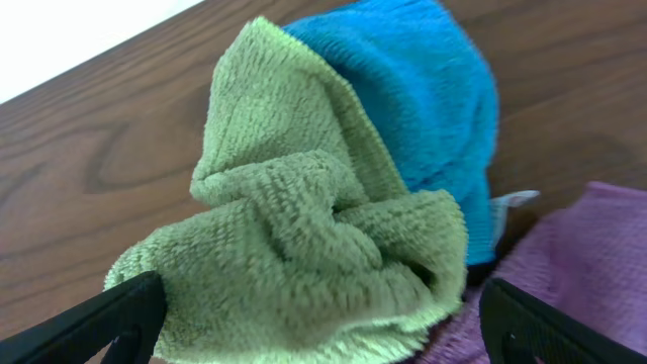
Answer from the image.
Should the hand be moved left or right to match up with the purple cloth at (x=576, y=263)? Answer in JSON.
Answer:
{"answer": "right"}
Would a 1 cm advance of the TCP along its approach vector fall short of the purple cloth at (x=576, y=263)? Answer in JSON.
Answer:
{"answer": true}
